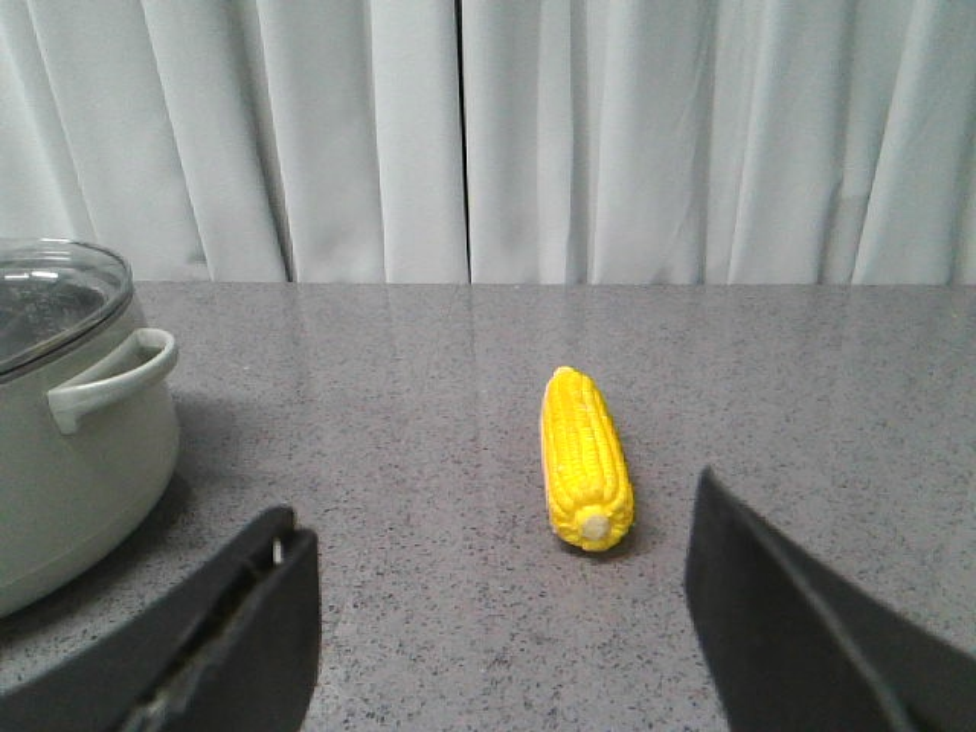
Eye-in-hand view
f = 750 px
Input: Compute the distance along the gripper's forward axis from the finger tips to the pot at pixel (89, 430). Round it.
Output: ~0.24 m
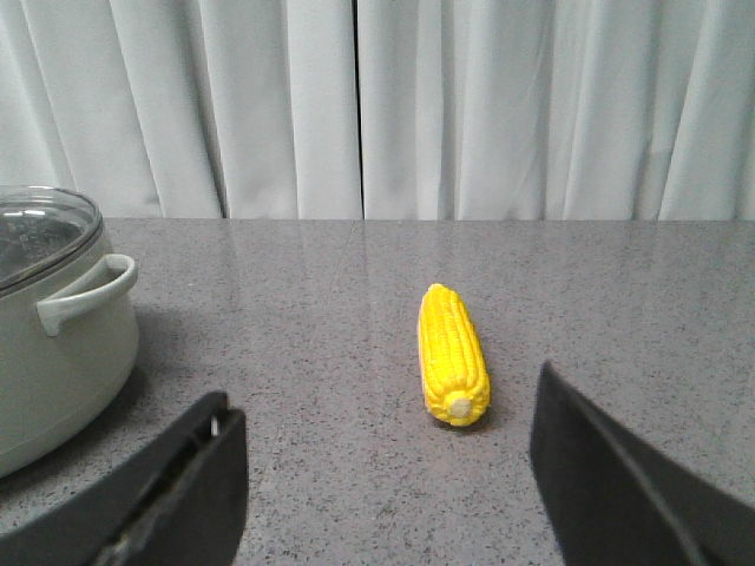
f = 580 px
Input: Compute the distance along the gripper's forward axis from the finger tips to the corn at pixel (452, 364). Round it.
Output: ~0.26 m
